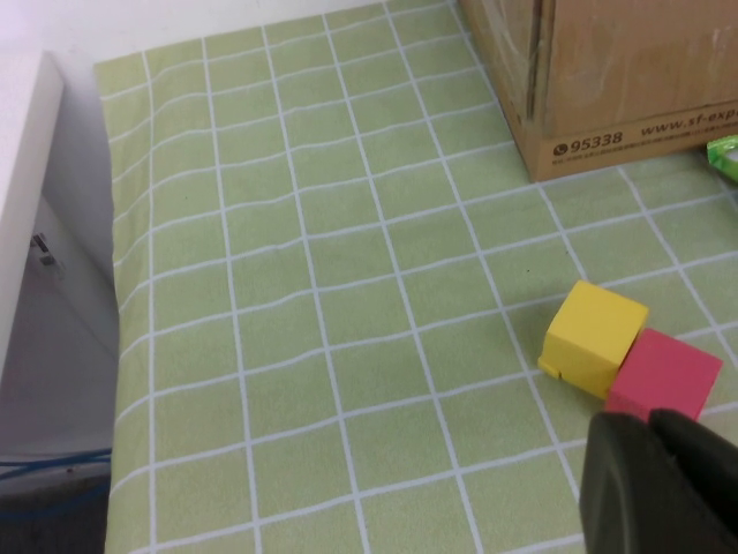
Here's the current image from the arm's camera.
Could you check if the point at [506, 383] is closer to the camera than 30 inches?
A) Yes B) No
A
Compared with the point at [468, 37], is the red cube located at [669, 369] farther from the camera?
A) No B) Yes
A
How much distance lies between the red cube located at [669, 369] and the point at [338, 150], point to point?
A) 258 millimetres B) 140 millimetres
A
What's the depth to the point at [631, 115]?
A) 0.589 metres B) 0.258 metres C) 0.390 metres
C
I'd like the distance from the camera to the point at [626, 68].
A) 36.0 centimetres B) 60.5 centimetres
A
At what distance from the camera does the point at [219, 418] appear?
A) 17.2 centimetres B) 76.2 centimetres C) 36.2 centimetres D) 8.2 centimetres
C
